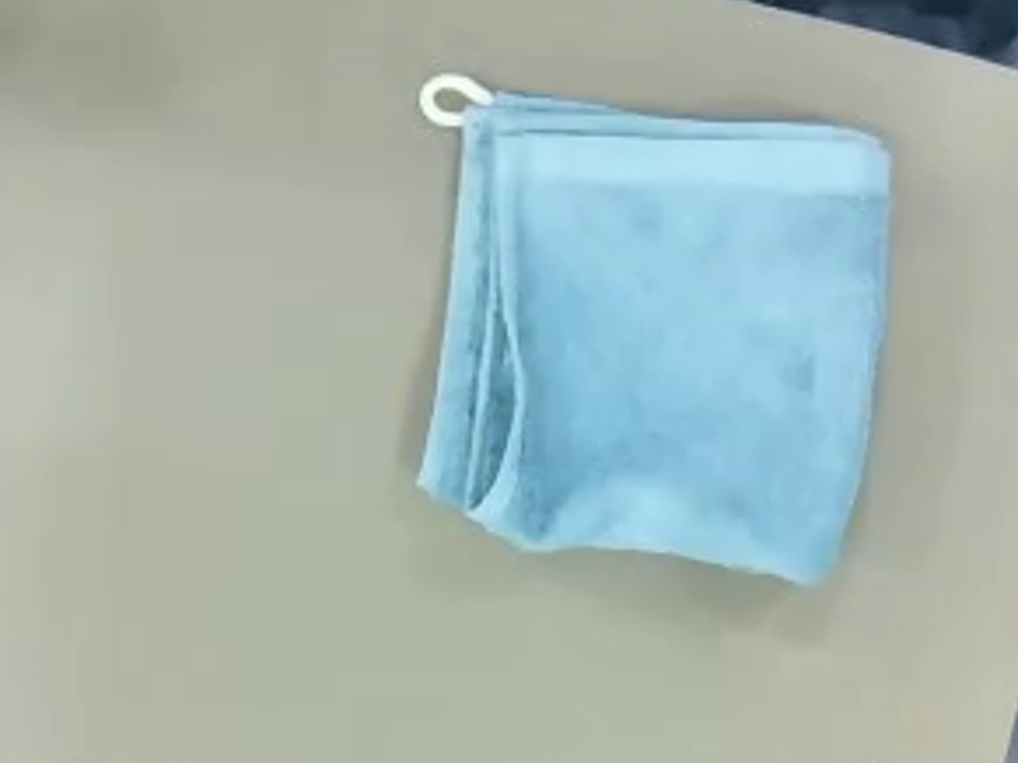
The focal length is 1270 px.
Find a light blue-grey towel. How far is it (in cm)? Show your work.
Position in the image: (662, 327)
Opposite edges: (633, 547), (686, 120)
Span in the image = sqrt((686 - 633)^2 + (547 - 120)^2) = 430 px
True span ≈ 17.3 cm
Distance from the camera = focal length * true span / span in the image = 1270 * 17.3 / 430 = 51.1 cm
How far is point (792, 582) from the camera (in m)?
0.507
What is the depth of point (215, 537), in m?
0.517
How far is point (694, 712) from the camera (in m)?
0.508
